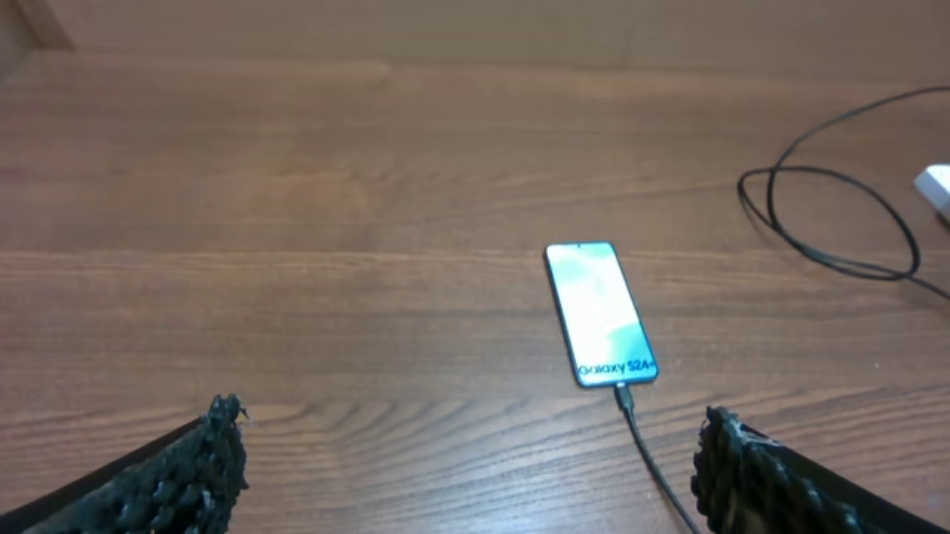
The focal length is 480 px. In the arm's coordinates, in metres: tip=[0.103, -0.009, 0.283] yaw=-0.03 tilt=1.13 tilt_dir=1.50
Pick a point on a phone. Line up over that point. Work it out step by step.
Phone: pixel (604, 334)
Spot straight below the gripper: below the picture
Offset right in the picture ≈ 0.148 m
Offset up in the picture ≈ 0.199 m
Picture right, in the arm's axes = (cos(yaw), sin(yaw)) = (cos(-0.03), sin(-0.03)) = (1.000, -0.030)
Picture up, in the arm's axes = (-sin(yaw), cos(yaw)) = (0.030, 1.000)
Move = offset right * picture right + offset up * picture up = 0.148 * (1.000, -0.030) + 0.199 * (0.030, 1.000) = (0.154, 0.195) m
New position = tip + move = (0.103, -0.009) + (0.154, 0.195) = (0.257, 0.186) m
Length of the move = sqrt(0.154^2 + 0.195^2) = 0.248 m
Lined up to begin with (within 0.02 m)? 0.248 >= 0.02, so no
